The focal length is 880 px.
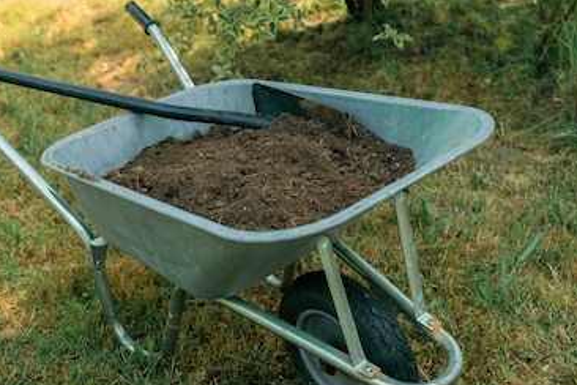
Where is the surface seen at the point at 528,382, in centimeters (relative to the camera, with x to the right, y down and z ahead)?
(66, 52, 246)

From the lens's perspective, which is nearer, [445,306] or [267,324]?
[267,324]

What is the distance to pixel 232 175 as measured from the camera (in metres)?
2.36

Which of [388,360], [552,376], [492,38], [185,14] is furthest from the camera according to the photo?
[492,38]

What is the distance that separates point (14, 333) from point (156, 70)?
2.23 metres

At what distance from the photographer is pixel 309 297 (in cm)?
230

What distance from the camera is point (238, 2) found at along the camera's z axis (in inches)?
143

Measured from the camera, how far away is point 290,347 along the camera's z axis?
2.46 meters

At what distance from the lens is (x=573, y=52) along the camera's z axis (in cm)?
406

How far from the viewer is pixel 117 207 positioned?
2.14 m

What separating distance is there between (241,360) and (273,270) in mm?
524

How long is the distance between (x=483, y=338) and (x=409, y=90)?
70.3 inches

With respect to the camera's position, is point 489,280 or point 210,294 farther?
point 489,280

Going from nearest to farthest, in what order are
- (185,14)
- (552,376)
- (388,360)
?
(388,360)
(552,376)
(185,14)

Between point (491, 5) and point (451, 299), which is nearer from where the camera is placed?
point (451, 299)

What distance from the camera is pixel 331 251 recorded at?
2.02m

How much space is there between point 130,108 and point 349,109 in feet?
2.12

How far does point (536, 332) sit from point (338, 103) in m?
0.90

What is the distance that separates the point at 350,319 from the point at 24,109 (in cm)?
269

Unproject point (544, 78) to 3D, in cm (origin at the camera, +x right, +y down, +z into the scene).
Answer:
(121, -54, 415)

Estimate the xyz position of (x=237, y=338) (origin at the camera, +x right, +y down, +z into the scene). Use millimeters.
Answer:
(-156, 442, 2695)

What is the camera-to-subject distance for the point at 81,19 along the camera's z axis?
17.9ft

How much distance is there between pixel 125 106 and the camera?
2.51 metres
